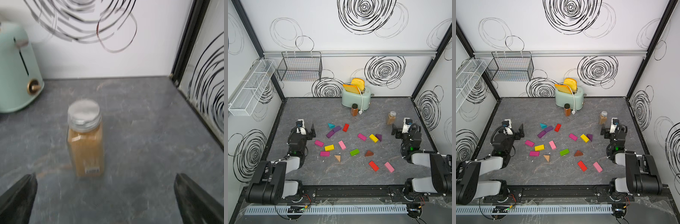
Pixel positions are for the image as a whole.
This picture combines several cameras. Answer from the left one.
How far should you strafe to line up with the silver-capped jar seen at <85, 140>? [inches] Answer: Estimate: 1.0 inches to the left.
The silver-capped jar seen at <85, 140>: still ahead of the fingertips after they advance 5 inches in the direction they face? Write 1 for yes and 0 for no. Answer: 0
